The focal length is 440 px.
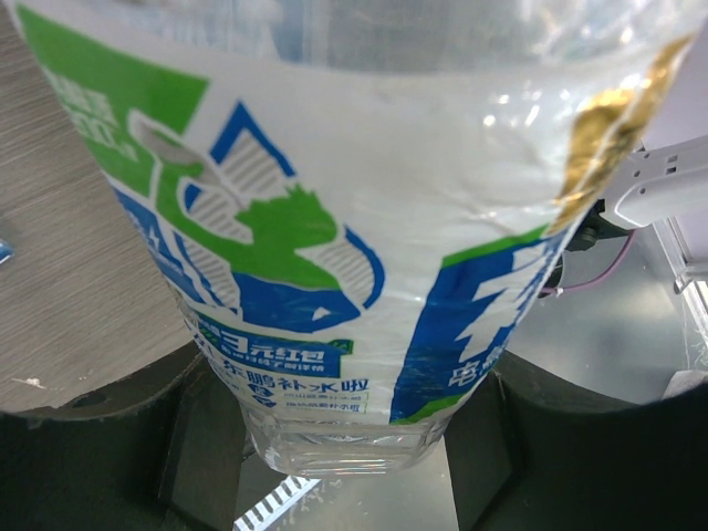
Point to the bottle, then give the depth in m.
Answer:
[332, 221], 0.053 m

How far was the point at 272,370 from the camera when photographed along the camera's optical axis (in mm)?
80

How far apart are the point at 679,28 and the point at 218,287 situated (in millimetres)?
63

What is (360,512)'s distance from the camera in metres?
0.446

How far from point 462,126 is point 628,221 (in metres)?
0.445

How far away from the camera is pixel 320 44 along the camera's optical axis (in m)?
0.042

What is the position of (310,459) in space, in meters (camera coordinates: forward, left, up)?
(0.119, 0.012, -0.053)

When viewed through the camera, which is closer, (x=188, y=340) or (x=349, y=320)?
(x=349, y=320)

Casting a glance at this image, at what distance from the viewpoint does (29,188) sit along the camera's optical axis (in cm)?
34.8

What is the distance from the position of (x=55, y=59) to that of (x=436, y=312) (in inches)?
2.20

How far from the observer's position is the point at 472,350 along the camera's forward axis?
76mm

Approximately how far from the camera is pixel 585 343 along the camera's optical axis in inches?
23.89

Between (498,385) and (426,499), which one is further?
(426,499)

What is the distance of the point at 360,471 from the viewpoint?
0.128 meters

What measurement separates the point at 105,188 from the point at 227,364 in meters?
0.357

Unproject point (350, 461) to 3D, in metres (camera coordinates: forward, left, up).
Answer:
(0.121, 0.001, -0.054)

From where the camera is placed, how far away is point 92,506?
2.37 inches

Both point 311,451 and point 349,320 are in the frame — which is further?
point 311,451
